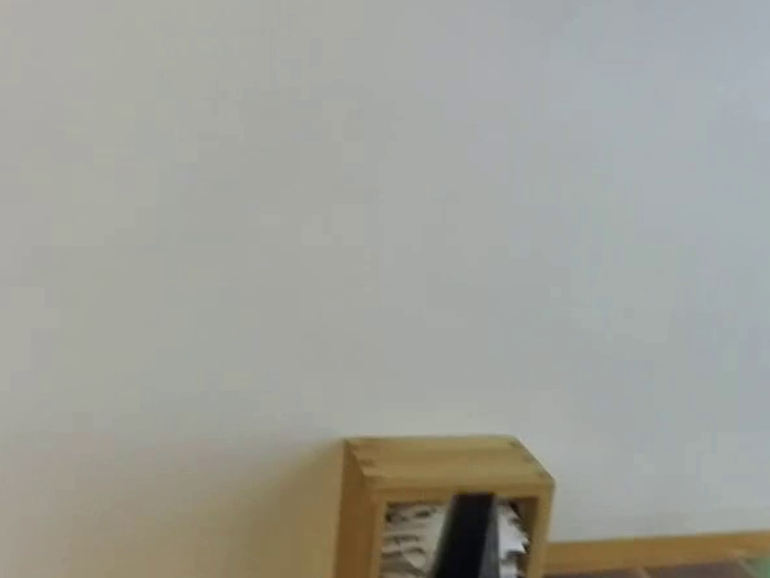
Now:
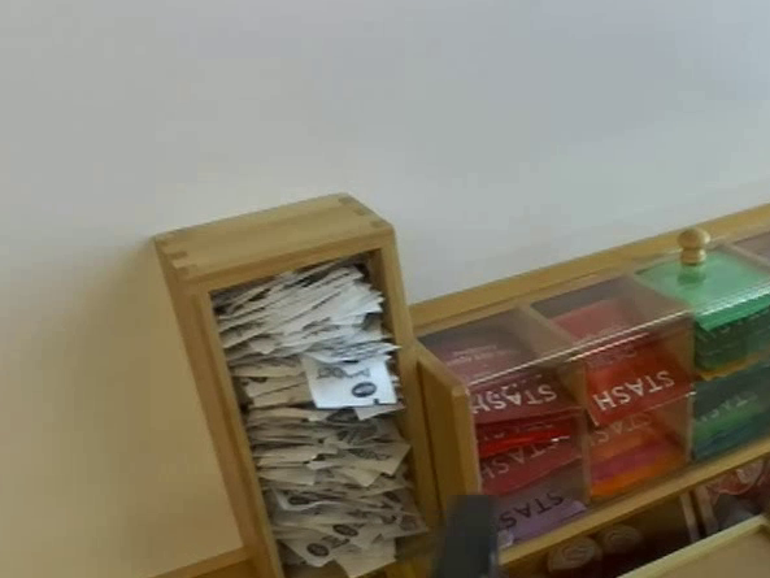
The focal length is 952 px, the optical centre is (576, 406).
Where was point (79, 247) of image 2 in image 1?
[285, 434]
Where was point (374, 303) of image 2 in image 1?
[519, 542]
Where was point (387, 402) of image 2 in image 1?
out of view
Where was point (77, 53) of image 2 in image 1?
[342, 284]
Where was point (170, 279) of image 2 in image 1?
[350, 479]
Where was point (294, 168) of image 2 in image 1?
[478, 406]
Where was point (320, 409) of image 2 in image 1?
out of view
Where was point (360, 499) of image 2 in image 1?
out of view
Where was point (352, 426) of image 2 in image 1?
out of view
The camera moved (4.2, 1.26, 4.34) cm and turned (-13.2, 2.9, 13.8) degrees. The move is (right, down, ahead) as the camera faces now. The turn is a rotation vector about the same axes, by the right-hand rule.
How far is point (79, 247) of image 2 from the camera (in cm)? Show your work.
Same point in image 1: (285, 434)
Lens distortion: small
Without the rotation = (285, 434) rotated by (13.2, -2.9, -13.8) degrees = (217, 290)
Shift in x = 217 − 79 = 138 px
Pixels from centre = 217 − 576 = -359 px
Depth = (focal length × move right − pixels from centre × move ahead) / shift = (952 × 4.2 − (-359) × 4.34) / 138 = (3998.4 − (-1558.06)) / 138 = 5556.46 / 138 = 40.3 cm
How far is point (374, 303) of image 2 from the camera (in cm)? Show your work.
Same point in image 1: (519, 542)
Lens distortion: small
Without the rotation = (519, 542) rotated by (13.2, -2.9, -13.8) degrees = (479, 339)
Shift in x = 479 − 374 = 105 px
Pixels from centre = 479 − 576 = -97 px
Depth = (focal length × move right − pixels from centre × move ahead) / shift = (952 × 4.2 − (-97) × 4.34) / 105 = (3998.4 − (-420.98)) / 105 = 4419.38 / 105 = 42.1 cm
